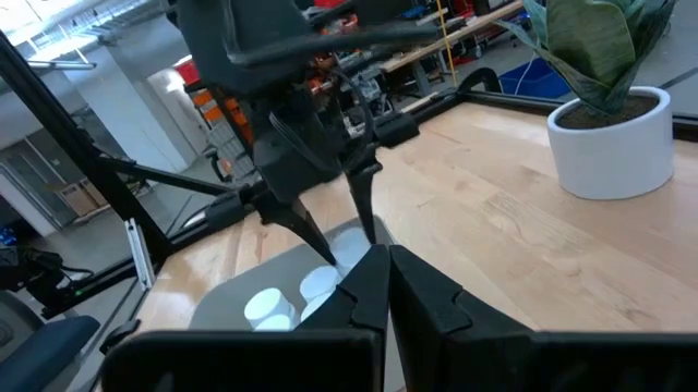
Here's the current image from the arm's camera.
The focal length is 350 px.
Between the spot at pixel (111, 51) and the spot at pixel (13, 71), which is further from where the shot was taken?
Probably the spot at pixel (111, 51).
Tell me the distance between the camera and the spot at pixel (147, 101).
Roughly 499.3cm.
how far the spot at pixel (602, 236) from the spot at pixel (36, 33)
Somewhere around 605.8cm.
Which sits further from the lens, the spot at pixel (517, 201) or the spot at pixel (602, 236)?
The spot at pixel (517, 201) is the farther one.
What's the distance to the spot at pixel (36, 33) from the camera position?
About 428.1cm from the camera.
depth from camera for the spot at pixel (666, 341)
The camera is 3.4cm from the spot at pixel (666, 341).
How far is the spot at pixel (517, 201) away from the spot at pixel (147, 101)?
It's about 571.6cm.
